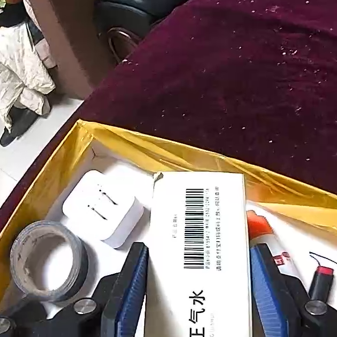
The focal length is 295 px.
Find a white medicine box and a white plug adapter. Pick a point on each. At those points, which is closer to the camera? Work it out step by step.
White medicine box: at (197, 289), depth ≈ 10.5 cm
White plug adapter: at (104, 208), depth ≈ 19.0 cm
Compare the depths: 10.5 < 19.0
Closer to the camera: white medicine box
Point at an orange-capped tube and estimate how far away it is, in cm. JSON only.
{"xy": [264, 232], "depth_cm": 17.2}
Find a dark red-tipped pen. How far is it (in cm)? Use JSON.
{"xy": [319, 282], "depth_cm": 15.2}
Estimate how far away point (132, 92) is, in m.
0.278
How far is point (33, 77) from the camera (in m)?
1.278
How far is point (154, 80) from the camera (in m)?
0.282
